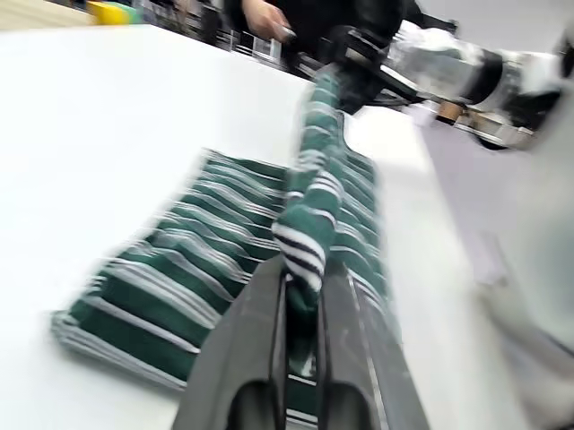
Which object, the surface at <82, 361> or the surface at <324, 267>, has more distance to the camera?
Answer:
the surface at <82, 361>
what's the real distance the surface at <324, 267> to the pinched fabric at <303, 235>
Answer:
1.2 cm
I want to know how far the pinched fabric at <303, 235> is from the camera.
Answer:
6.9 cm
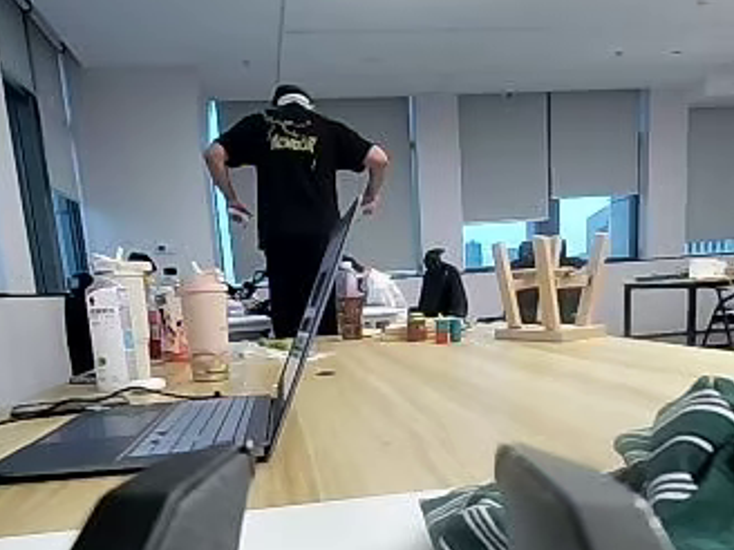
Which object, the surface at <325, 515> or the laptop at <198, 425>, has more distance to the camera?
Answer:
the laptop at <198, 425>
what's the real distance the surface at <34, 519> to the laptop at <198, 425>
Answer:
20.0 cm
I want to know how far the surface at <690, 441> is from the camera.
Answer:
22.7 cm
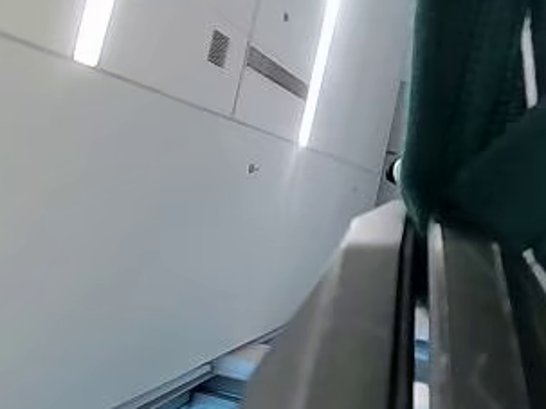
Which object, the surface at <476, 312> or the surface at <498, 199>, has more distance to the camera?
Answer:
the surface at <498, 199>
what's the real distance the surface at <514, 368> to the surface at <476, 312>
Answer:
0.8 cm
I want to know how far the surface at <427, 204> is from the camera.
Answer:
8.6 cm
